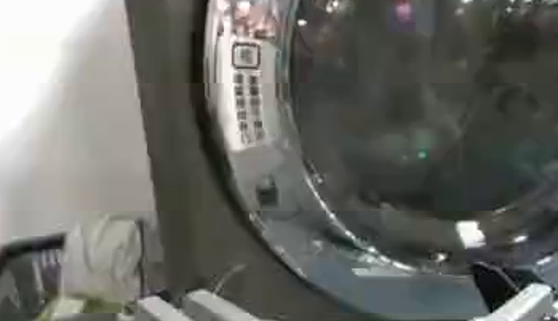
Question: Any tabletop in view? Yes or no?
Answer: No.

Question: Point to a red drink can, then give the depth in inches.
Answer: No red drink can in view.

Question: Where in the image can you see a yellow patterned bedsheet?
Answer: Not in this picture.

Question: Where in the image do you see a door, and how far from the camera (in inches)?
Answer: (467, 61), 22 in

